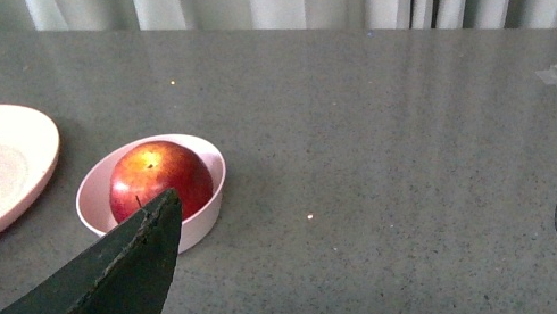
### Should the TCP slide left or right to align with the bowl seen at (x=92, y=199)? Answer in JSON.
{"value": "left"}

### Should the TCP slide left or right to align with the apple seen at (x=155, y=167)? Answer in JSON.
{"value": "left"}

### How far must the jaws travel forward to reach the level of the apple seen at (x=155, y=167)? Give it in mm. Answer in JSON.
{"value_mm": 194}

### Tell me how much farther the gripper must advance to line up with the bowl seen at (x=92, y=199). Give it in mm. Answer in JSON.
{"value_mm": 207}

